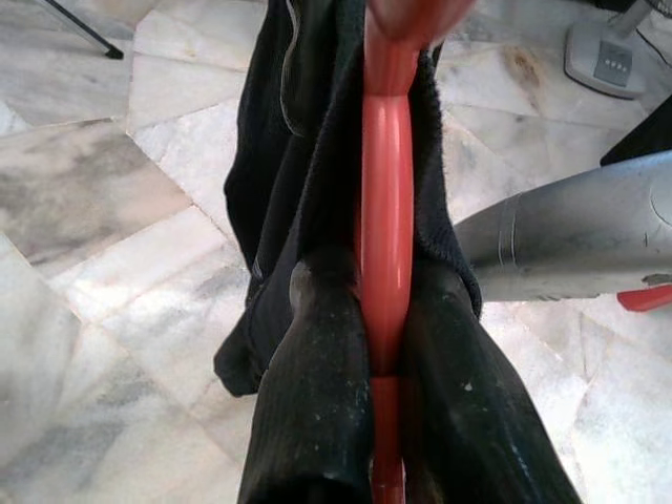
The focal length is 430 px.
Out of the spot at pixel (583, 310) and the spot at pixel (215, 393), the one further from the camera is the spot at pixel (583, 310).
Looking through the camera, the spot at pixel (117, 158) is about 932 mm away.
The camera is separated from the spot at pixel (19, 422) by 725 mm.
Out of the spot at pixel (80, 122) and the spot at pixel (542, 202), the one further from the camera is the spot at pixel (80, 122).
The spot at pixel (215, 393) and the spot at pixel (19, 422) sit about 327 mm from each other.
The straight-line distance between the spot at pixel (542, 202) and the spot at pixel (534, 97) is 1066 mm.
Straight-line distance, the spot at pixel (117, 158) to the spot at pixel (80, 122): 129 mm.
